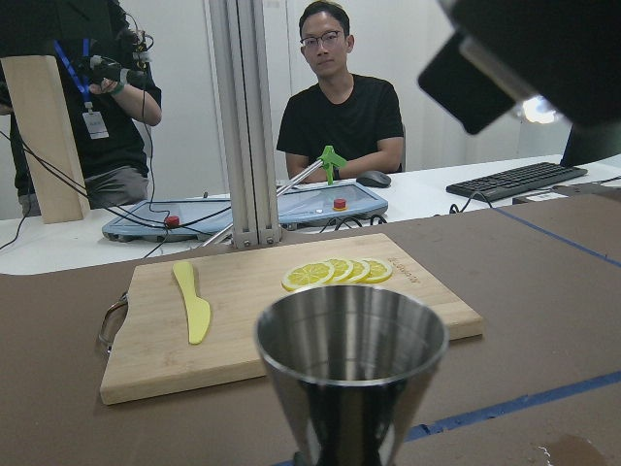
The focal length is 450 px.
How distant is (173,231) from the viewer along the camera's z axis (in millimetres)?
947

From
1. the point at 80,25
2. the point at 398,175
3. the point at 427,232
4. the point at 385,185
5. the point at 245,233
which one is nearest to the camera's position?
the point at 245,233

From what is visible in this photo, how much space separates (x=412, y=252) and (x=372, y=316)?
0.475 metres

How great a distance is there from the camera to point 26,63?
1018 mm

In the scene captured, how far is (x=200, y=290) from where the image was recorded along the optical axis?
487 mm

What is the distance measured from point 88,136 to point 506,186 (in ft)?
4.029

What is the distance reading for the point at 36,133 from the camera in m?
1.068

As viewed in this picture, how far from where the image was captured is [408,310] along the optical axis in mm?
134

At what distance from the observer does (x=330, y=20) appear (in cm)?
158.3

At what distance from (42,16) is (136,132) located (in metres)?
0.571

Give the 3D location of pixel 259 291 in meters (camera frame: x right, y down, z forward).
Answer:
(-0.055, 0.060, 0.479)

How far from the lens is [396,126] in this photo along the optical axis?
1695 mm

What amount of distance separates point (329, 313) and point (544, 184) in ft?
4.100

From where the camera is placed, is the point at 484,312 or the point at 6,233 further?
the point at 6,233

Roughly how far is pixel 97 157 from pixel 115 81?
1.083ft

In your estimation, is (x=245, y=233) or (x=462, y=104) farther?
(x=245, y=233)

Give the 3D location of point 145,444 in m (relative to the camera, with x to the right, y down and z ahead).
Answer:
(-0.115, 0.145, 0.313)

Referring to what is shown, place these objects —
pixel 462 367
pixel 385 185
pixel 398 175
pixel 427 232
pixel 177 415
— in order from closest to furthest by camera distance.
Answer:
1. pixel 177 415
2. pixel 462 367
3. pixel 427 232
4. pixel 385 185
5. pixel 398 175

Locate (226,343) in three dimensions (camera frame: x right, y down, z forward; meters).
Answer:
(-0.073, 0.094, 0.393)

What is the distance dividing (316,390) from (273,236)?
1.725 ft

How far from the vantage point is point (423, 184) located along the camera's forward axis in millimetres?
1308

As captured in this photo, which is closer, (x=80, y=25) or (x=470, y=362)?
(x=470, y=362)

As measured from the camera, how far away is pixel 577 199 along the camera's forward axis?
782 mm
